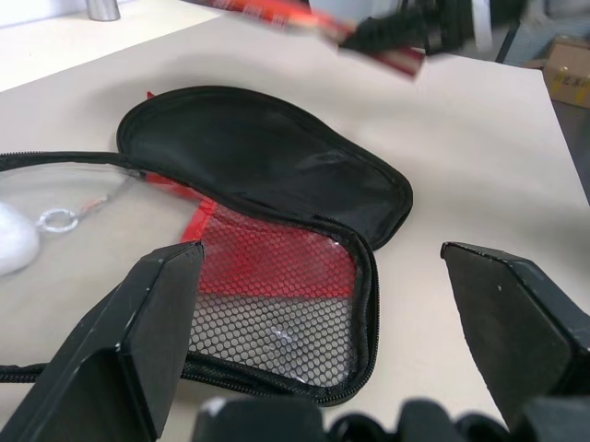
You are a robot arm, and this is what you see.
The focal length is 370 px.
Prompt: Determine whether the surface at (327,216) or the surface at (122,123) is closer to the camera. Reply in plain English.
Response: Looks like the surface at (327,216).

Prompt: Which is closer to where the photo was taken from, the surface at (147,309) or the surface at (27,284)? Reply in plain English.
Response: The surface at (147,309) is closer to the camera.

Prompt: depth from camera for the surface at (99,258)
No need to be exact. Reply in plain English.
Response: The camera is 9 inches from the surface at (99,258).

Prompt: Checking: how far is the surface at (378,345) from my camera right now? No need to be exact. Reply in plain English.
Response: Somewhere near 8 inches.

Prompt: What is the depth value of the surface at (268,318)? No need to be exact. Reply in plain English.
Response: The depth is 8 inches.

